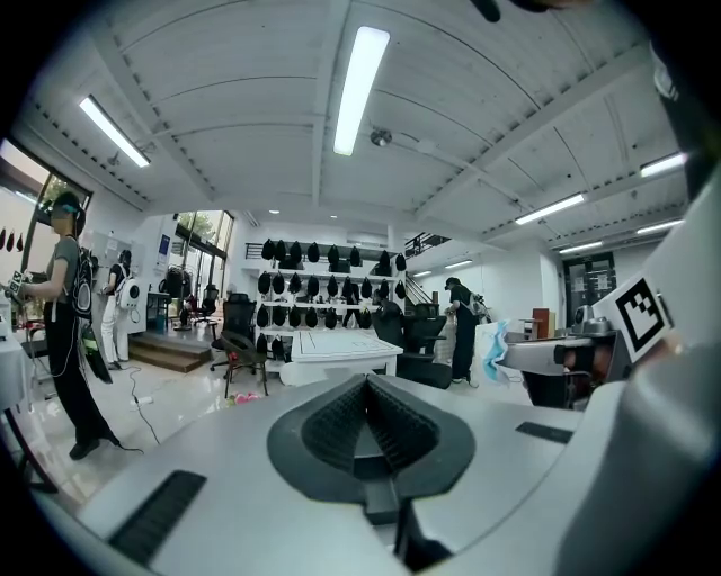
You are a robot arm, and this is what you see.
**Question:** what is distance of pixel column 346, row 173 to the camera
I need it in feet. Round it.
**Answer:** 7

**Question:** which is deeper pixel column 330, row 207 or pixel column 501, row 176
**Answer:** pixel column 330, row 207

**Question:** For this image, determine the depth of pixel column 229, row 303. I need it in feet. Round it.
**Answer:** 7

